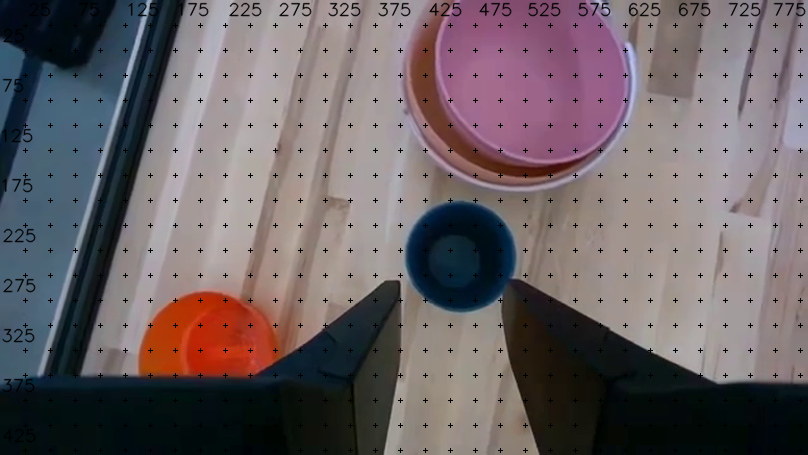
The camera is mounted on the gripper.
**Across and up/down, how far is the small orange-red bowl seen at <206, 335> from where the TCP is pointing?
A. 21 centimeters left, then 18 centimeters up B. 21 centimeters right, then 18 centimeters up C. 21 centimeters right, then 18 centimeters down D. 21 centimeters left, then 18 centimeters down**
D.

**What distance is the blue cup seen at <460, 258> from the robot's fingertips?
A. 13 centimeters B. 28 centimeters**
B.

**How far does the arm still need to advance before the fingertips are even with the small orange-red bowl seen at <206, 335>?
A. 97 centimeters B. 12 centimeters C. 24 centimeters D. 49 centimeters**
C.

